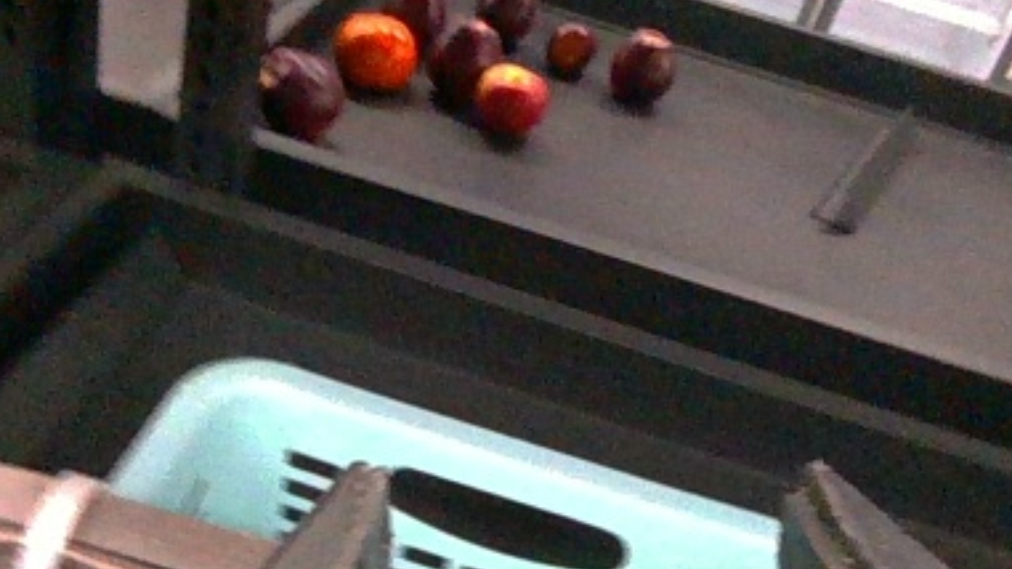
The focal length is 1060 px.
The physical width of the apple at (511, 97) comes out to 7.6cm.
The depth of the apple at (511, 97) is 112.1cm.
